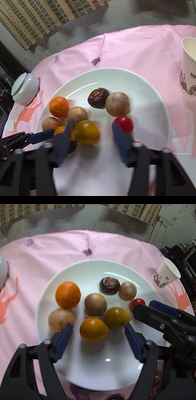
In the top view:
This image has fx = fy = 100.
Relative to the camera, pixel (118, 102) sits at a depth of 15 centimetres.
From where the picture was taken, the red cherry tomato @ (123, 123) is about 13 centimetres away.
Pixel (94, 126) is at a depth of 15 centimetres.
